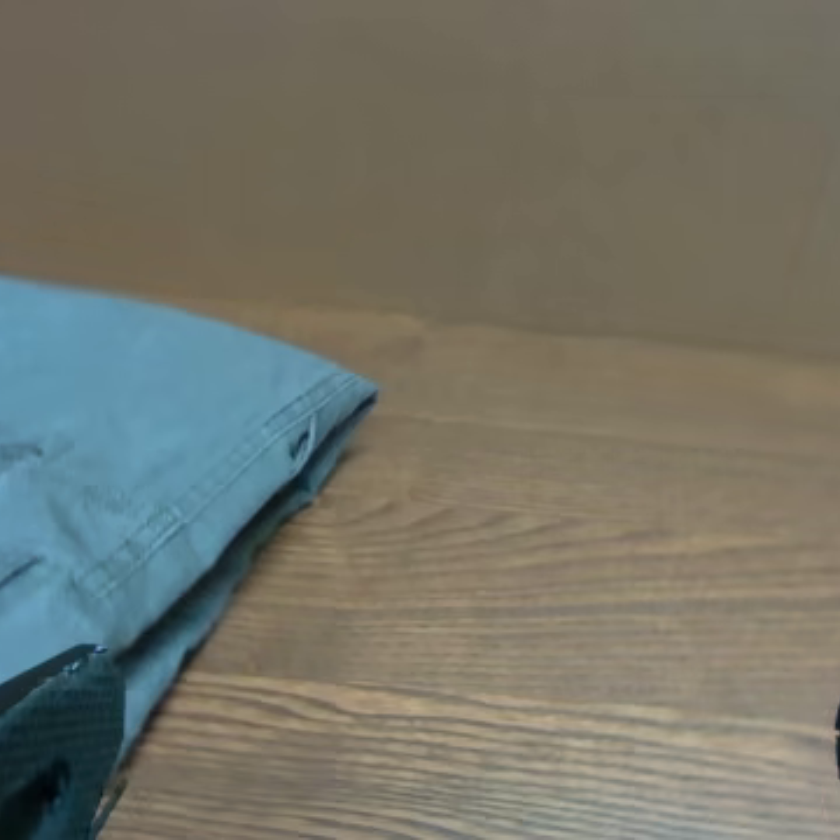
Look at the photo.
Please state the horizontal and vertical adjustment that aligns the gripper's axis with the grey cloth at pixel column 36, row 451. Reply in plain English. To center the grey cloth at pixel column 36, row 451 on the tool axis, the gripper moves 7.0 in to the left and 2.7 in down.
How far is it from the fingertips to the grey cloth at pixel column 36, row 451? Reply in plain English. Distance from the claw tips to the grey cloth at pixel column 36, row 451 is estimated at 10.6 in.
